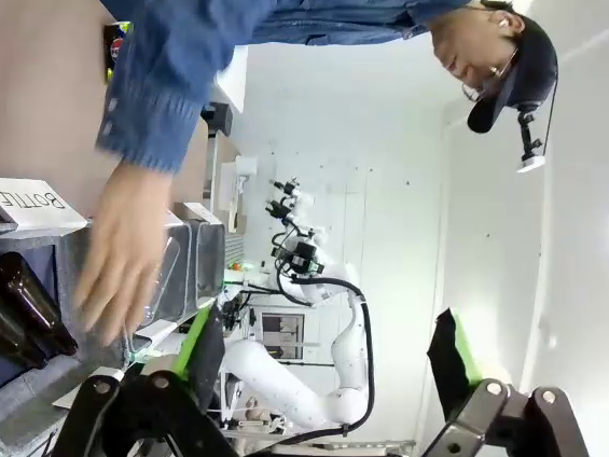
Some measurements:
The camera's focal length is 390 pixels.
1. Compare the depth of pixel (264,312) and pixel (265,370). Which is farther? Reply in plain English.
Measured from the camera, the farther of pixel (264,312) and pixel (265,370) is pixel (264,312).
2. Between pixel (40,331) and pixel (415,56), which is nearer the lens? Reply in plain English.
Between pixel (40,331) and pixel (415,56), the nearer to the camera turns out to be pixel (40,331).
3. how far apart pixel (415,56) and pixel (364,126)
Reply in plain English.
A string stretched from pixel (415,56) to pixel (364,126) would measure 3.2 feet.
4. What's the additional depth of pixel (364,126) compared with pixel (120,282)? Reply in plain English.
Taking pixel (120,282) as the reference, pixel (364,126) is farther away by 11.2 feet.
